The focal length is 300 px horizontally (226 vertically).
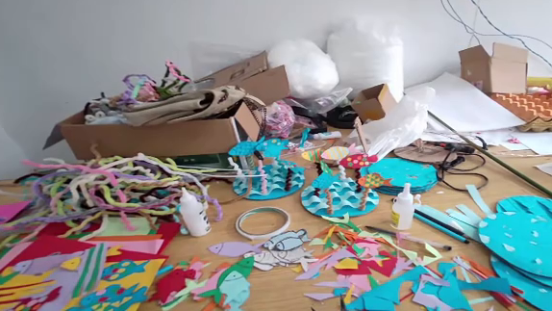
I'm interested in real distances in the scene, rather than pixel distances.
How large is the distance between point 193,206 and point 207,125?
229 mm

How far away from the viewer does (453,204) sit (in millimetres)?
508

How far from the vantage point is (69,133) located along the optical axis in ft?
2.16

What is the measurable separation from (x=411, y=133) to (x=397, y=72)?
1.310 ft

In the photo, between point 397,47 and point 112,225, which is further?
point 397,47

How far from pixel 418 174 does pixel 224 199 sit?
393mm

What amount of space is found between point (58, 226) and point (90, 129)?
0.762 feet

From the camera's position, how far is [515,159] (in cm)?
61.7

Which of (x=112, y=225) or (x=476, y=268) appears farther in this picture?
(x=112, y=225)

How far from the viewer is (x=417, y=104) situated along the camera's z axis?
65.9cm

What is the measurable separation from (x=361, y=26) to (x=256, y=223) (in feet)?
2.78

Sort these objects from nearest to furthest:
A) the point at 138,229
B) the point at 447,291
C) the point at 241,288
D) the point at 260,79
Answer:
the point at 447,291 → the point at 241,288 → the point at 138,229 → the point at 260,79

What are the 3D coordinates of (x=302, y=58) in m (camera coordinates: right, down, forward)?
(0.089, -0.402, 0.931)

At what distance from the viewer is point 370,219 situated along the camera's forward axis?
1.637ft

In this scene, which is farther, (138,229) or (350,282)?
(138,229)

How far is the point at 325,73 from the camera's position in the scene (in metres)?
0.92

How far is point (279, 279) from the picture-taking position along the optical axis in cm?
42.0

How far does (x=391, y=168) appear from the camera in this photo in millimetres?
610

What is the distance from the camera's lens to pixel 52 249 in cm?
53.0

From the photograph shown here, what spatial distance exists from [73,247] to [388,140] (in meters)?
0.62

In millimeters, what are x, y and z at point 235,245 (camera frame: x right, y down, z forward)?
(-57, 186, 499)

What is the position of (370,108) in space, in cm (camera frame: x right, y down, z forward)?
(27.5, -18.1, 82.3)

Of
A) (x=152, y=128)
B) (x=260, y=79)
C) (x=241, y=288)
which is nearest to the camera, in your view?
(x=241, y=288)
